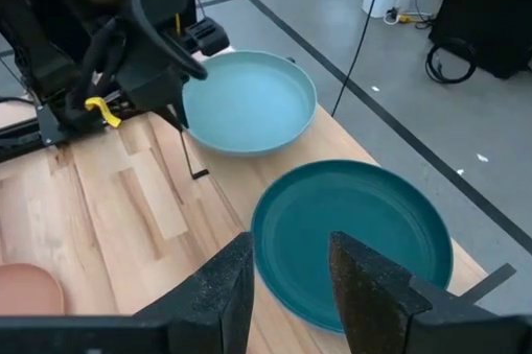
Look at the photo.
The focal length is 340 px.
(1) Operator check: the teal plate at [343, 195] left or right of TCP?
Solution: right
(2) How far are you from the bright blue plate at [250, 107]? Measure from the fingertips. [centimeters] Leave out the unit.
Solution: 41.9
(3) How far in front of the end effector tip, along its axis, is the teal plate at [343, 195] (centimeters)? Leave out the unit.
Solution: 25.8
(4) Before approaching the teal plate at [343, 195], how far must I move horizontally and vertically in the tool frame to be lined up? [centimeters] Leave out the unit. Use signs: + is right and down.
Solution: 7.8, 9.1
